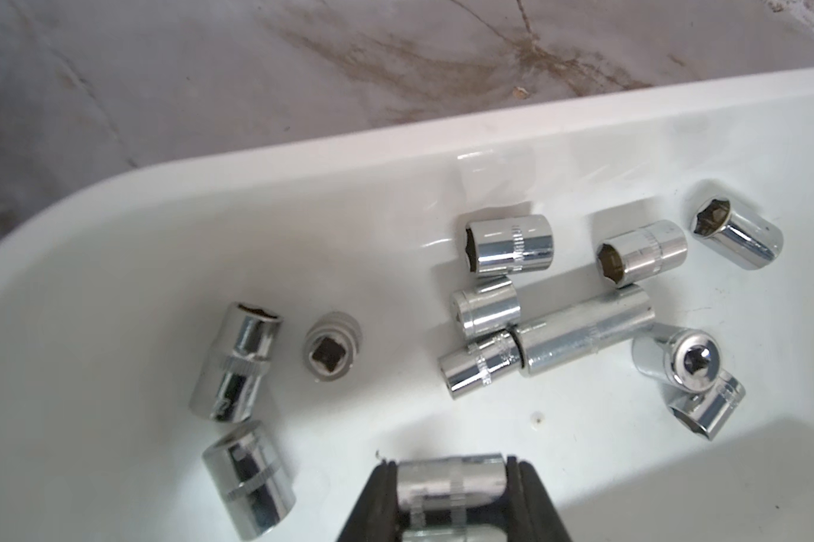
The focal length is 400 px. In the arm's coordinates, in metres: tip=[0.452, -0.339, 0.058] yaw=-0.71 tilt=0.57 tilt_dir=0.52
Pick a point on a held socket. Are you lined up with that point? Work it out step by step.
Held socket: pixel (448, 487)
Going straight down, the gripper lands at: (455, 484)
Gap right in the image ≈ -0.003 m
Gap up in the image ≈ 0.005 m
Image right, in the arm's axes = (cos(yaw), sin(yaw)) = (cos(-0.71), sin(-0.71)) = (0.758, -0.652)
Image up, in the arm's axes = (-sin(yaw), cos(yaw)) = (0.652, 0.758)
Move = gap right · image right + gap up · image up = -0.003 · (0.758, -0.652) + 0.005 · (0.652, 0.758) = (0.001, 0.006) m
Target = tip + move = (0.452, -0.339) + (0.001, 0.006) = (0.453, -0.333) m
Distance to move = √(0.001² + 0.006²) = 0.006 m
Lined up (within 0.02 m)? 0.006 < 0.02, so yes
